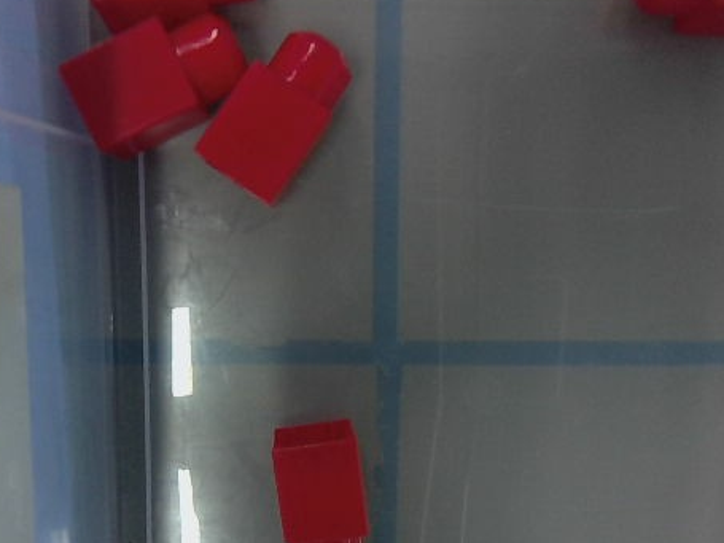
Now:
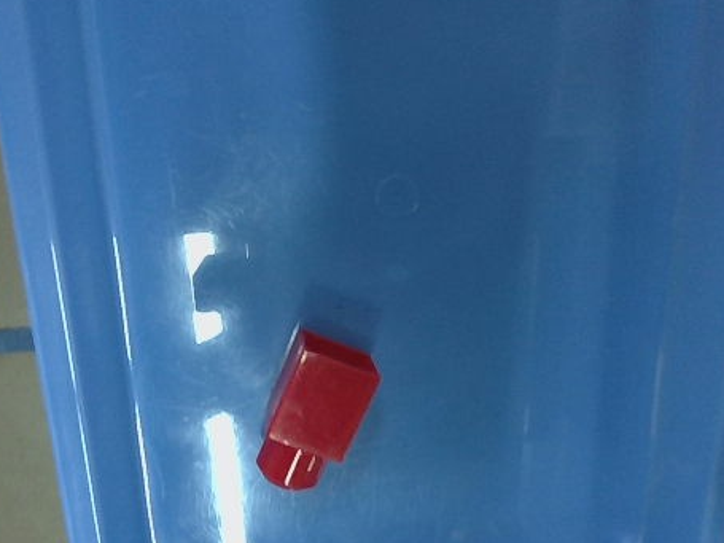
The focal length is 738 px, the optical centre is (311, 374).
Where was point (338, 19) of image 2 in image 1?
out of view
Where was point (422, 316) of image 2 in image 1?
out of view
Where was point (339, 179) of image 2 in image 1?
out of view
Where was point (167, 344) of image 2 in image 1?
out of view
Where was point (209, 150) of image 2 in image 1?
out of view
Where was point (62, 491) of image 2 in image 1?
out of view
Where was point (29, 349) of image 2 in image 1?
out of view
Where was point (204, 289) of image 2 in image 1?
out of view
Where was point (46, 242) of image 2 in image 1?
out of view
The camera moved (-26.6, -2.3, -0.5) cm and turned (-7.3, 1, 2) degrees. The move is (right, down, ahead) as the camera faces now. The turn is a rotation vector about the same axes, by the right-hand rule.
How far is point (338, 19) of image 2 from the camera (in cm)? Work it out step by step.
In image 1: out of view, so can't triangulate
Depth by eye ≈ 25.7 cm
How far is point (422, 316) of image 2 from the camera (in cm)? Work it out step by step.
In image 1: out of view, so can't triangulate
Depth by eye ≈ 29.0 cm
